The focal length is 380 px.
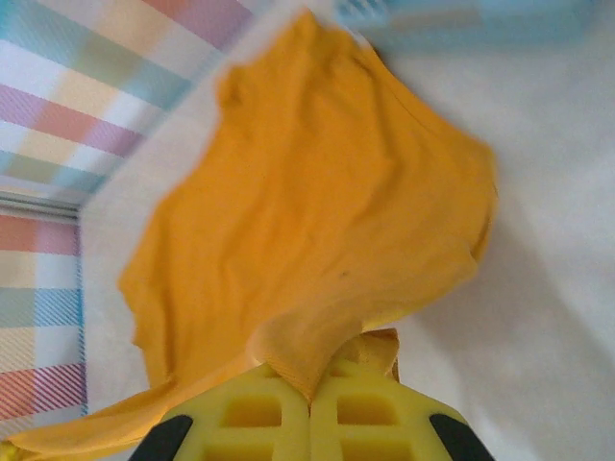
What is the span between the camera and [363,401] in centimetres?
7.1

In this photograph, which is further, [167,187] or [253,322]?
[167,187]

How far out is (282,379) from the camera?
0.245 ft

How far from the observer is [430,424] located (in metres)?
0.06

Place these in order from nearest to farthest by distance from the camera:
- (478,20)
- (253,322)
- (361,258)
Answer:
(478,20) → (361,258) → (253,322)

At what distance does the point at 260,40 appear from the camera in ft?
1.85

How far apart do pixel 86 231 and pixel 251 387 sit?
0.94 meters

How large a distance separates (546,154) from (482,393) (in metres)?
0.20

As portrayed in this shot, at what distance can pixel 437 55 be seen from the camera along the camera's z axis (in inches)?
14.88

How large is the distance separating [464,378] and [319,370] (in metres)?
0.30

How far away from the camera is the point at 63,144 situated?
0.76 metres

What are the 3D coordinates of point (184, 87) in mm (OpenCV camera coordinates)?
(-224, -271, 706)

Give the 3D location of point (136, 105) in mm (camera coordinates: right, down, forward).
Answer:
(-317, -242, 716)

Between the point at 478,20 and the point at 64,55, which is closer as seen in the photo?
the point at 478,20

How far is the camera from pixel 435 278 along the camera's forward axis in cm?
28.3

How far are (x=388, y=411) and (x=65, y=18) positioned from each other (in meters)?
0.69

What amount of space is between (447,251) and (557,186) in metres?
0.10

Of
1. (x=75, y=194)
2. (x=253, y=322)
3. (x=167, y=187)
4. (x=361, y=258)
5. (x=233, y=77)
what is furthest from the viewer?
(x=75, y=194)

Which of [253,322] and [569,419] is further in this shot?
[253,322]

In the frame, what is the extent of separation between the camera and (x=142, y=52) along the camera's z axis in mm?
619

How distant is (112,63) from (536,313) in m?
0.69

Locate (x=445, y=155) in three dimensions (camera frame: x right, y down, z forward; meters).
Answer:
(0.134, -0.072, 0.354)

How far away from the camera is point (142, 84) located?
676 millimetres
